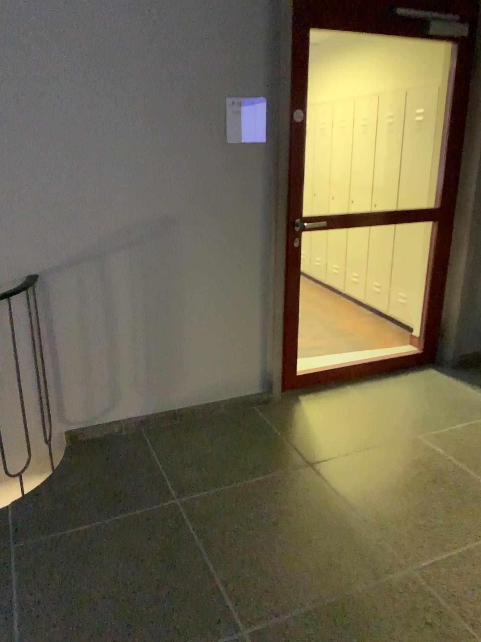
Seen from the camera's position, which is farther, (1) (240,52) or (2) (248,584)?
(1) (240,52)

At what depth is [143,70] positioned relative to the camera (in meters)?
2.42

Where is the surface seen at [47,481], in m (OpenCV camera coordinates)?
(-0.90, 0.78, 2.47)

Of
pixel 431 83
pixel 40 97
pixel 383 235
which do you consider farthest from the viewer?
pixel 383 235

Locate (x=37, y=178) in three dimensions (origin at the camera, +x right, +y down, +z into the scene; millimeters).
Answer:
(-904, -608, 2375)

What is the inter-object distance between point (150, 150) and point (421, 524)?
6.72ft

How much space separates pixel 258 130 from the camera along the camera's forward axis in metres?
2.72

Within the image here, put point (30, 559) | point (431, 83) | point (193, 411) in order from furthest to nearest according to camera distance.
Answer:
point (431, 83)
point (193, 411)
point (30, 559)

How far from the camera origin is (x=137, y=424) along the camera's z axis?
2.94 metres

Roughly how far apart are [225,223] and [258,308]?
0.54 m

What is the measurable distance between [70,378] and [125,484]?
626 millimetres

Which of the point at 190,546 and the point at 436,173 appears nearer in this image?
the point at 190,546

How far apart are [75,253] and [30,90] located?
2.38 ft

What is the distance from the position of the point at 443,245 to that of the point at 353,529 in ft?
6.75

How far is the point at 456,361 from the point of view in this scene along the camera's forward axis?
3.66 meters

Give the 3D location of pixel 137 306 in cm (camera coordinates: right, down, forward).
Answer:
(-53, -4, 274)

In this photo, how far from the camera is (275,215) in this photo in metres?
2.87

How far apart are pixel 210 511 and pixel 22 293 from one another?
4.30ft

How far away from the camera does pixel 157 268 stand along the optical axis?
2.72 metres

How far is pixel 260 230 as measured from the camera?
2906 millimetres

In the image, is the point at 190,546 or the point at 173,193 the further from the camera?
the point at 173,193

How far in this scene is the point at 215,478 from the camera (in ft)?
8.15

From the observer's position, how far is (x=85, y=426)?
2.83 meters
